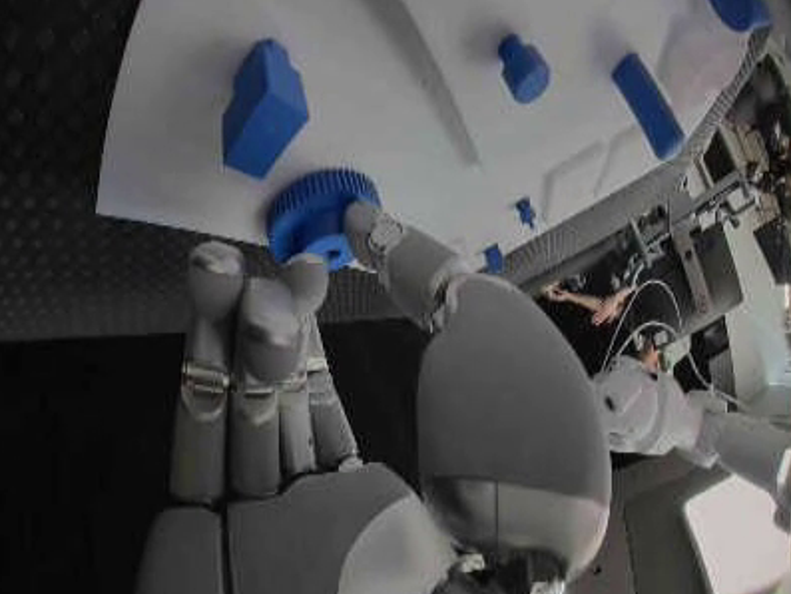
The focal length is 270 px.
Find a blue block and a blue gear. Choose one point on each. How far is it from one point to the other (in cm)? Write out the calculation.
Blue block: at (265, 112), depth ≈ 5.0 cm
Blue gear: at (305, 214), depth ≈ 11.5 cm
Gap across the image ≈ 0.4 cm
Depth gap = 11.5 − 5.0 = 6.5 cm
Total distance = √(gap across the image² + depth gap²) = √(0.4² + 6.5²) = 6.5 cm
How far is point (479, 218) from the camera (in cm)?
20.8
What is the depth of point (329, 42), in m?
0.064
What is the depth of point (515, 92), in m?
0.061
